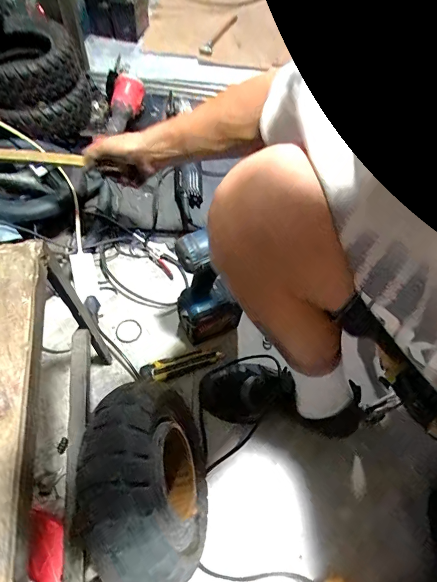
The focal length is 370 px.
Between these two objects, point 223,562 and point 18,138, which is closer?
point 223,562

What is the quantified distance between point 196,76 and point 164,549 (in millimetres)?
1249

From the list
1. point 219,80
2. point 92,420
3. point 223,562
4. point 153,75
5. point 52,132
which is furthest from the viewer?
point 219,80

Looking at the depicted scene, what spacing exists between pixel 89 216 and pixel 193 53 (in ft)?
2.324

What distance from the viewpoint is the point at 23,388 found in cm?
31.6

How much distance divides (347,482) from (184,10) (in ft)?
4.793

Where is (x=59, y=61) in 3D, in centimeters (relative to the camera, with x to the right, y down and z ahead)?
(-35.6, -51.3, 83.2)

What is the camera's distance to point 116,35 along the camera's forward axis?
1243 millimetres

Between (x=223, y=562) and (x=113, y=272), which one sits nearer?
(x=223, y=562)

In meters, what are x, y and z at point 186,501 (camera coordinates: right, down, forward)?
(-0.043, 0.283, 0.500)

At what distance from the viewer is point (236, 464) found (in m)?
0.681

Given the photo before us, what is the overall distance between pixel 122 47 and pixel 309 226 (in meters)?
1.268

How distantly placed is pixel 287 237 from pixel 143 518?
0.314 m

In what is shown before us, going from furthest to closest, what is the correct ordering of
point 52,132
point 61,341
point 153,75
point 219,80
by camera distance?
point 219,80 → point 153,75 → point 52,132 → point 61,341

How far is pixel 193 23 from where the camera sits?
123.4 cm

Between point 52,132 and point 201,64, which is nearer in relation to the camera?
point 52,132

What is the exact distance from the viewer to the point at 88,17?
117.9 cm

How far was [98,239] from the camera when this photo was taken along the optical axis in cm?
83.3

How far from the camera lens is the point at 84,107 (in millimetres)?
976

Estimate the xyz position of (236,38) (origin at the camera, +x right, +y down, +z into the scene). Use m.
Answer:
(0.064, -0.887, 1.307)

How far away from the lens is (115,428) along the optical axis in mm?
418

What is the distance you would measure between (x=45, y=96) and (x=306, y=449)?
3.049ft

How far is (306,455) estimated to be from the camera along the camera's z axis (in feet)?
2.075
